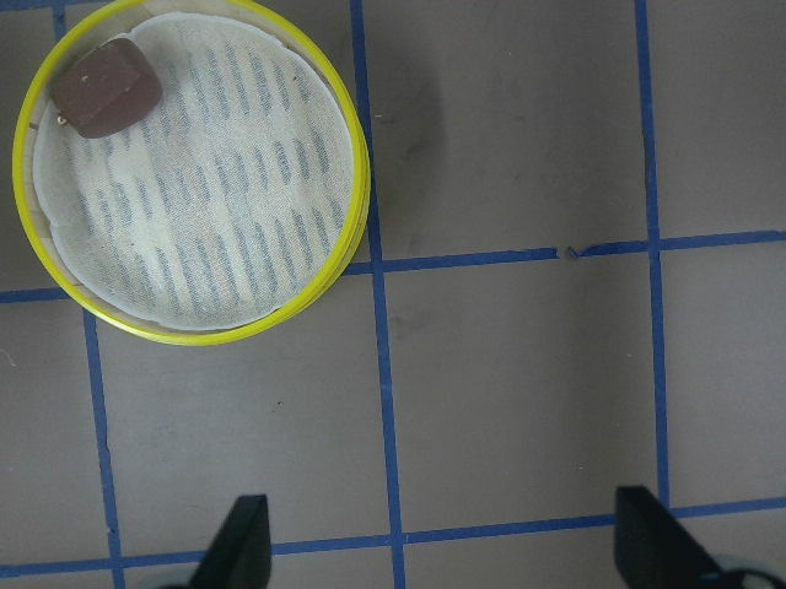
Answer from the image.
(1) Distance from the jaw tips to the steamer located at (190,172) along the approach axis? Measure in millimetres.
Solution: 258 millimetres
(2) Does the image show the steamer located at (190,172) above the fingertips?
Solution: yes
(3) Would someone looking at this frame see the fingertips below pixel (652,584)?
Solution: no
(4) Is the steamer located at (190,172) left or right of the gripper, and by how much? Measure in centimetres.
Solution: left by 15.9 centimetres
